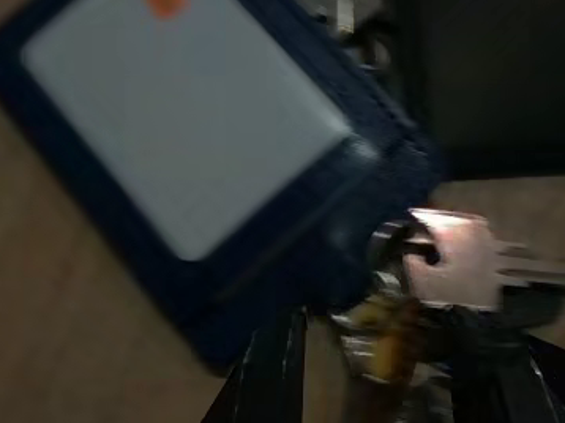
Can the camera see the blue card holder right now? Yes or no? yes
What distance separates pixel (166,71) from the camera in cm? 15.9
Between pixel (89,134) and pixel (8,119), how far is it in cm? 2.7
